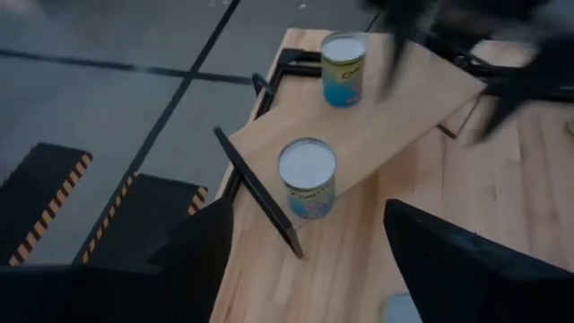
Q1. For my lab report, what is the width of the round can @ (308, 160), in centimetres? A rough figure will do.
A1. 6 cm

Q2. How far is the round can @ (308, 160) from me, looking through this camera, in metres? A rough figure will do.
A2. 0.33 m

